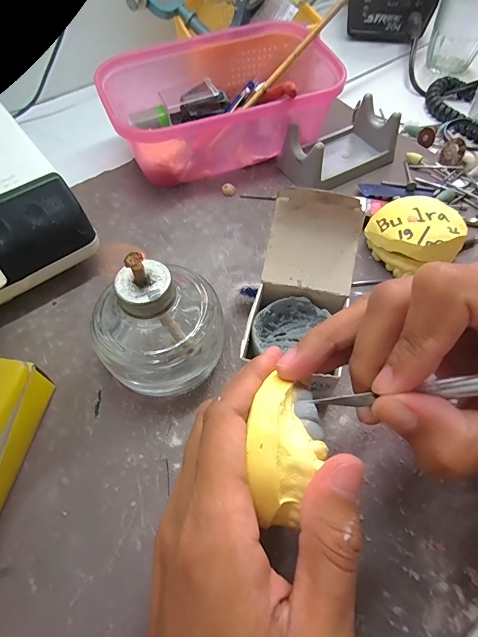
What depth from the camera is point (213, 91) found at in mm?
328

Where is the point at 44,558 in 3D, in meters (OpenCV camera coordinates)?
(-0.095, 0.117, 0.176)

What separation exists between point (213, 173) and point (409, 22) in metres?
0.34

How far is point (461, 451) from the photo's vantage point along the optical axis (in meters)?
0.12

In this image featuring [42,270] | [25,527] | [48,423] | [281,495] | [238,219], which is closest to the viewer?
[281,495]

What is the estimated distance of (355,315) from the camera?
0.486ft

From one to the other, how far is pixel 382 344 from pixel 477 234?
0.22 metres

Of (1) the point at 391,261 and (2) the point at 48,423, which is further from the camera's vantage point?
(1) the point at 391,261

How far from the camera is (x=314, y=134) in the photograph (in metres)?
0.34

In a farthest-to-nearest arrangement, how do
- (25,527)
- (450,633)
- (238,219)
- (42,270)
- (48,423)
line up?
(238,219), (42,270), (48,423), (25,527), (450,633)

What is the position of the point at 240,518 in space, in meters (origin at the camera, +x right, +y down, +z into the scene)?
(0.000, 0.064, 0.116)

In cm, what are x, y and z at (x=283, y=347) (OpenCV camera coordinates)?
(2.7, 1.7, 22.2)

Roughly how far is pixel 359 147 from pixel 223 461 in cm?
32.2

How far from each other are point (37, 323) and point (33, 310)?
0.043ft

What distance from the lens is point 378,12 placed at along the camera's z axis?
1.459 ft

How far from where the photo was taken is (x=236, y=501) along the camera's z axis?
4.68 inches

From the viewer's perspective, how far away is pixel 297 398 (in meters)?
0.15

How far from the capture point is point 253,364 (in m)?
0.16

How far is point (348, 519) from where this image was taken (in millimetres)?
116

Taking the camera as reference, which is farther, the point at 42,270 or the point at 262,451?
the point at 42,270

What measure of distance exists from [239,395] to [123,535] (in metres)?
0.10

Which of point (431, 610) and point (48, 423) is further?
point (48, 423)

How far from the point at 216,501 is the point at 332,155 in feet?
1.03
